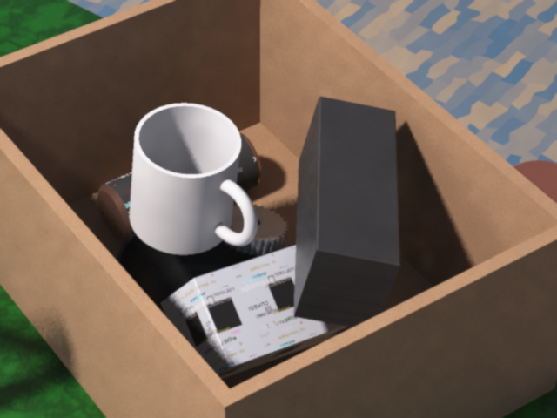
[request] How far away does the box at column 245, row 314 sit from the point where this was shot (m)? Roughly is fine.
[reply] Close to 1.2 metres.
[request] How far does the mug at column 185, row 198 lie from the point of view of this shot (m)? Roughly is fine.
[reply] The depth is 1.3 metres.
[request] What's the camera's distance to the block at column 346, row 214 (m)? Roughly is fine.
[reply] Its depth is about 1.2 metres.
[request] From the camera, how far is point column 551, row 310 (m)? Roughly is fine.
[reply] Maybe 1.2 metres.
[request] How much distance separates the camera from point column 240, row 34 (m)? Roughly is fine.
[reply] Close to 1.5 metres.
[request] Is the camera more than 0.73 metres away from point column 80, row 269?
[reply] yes
